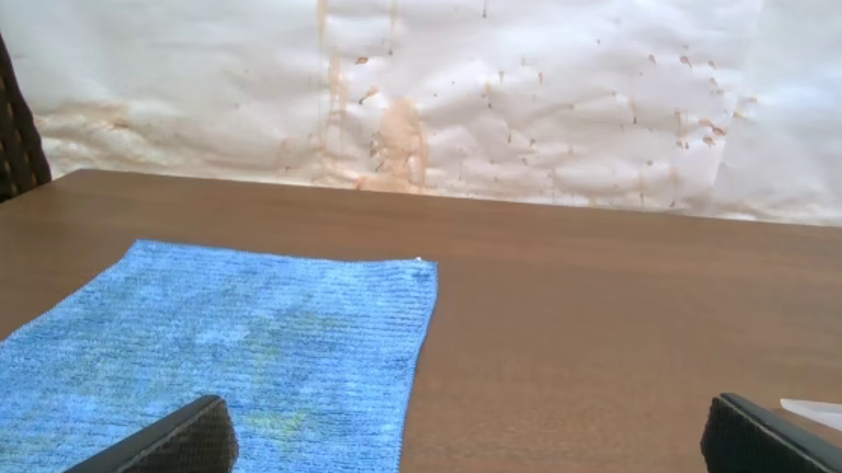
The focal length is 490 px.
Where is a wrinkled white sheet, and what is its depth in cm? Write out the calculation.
Pixel: (525, 86)
Opposite edges: (24, 90), (733, 90)
Apparent size = 733 - 24 = 709 px
Physical size: about 85.8 cm
Distance from the camera = focal length * physical size / apparent size = 490 * 85.8 / 709 = 59.3 cm
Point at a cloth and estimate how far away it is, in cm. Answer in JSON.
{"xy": [287, 334], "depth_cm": 37.4}
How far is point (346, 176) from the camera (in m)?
0.632
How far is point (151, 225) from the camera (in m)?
0.513
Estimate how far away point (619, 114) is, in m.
0.578
